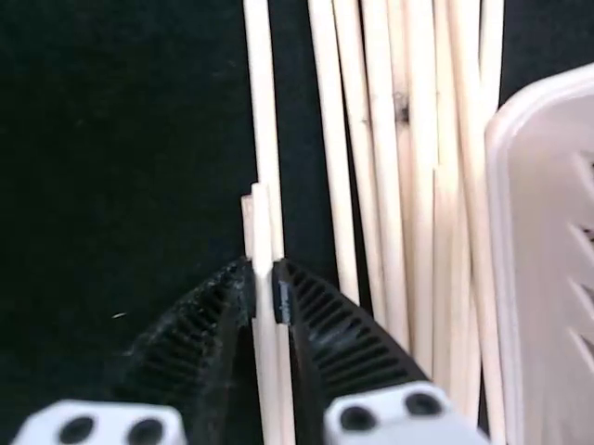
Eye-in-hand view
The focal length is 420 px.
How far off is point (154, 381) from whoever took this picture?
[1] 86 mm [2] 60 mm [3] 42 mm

[1] 86 mm

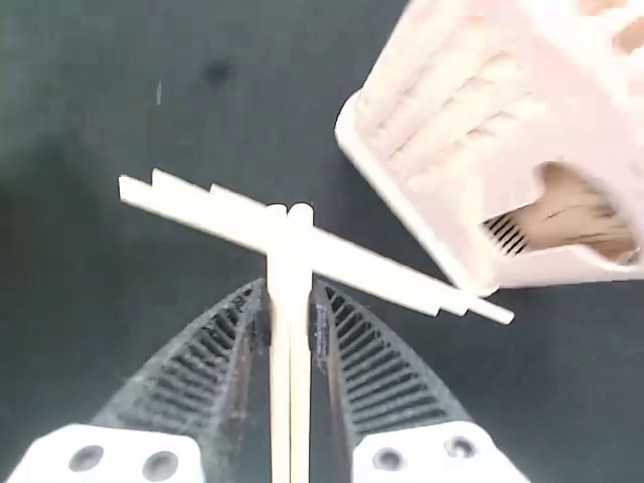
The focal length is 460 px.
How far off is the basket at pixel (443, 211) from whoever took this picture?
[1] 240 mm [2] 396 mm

[1] 240 mm

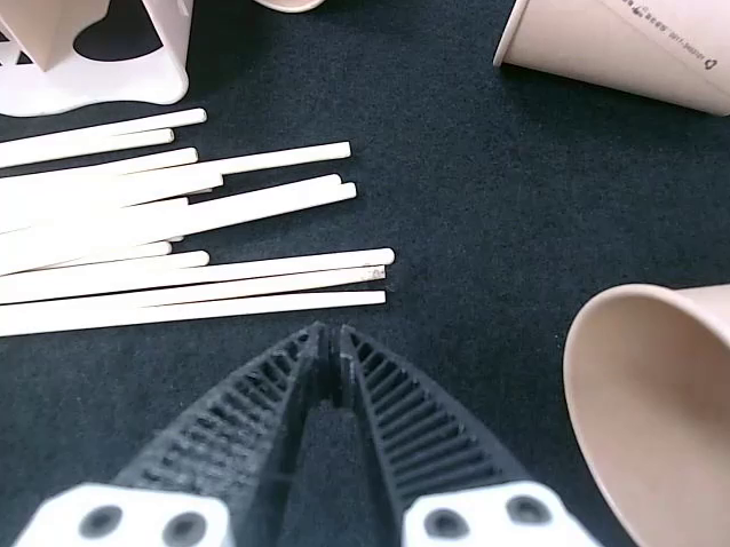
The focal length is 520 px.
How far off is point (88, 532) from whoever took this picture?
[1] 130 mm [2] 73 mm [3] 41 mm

[2] 73 mm

